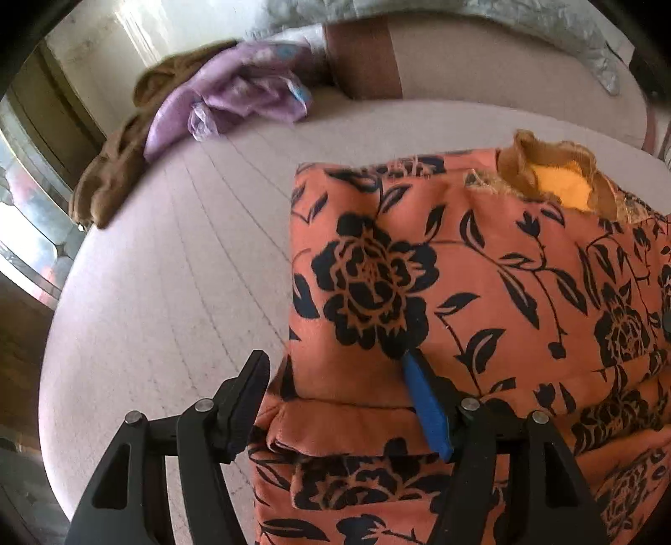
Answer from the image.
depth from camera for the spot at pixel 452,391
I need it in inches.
3.1 inches

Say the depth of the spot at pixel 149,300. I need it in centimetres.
16.2 centimetres

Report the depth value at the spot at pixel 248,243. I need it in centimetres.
16.4 centimetres

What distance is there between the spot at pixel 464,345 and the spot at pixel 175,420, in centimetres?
11.6 centimetres

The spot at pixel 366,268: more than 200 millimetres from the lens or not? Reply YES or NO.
NO

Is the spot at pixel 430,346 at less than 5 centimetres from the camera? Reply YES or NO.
NO

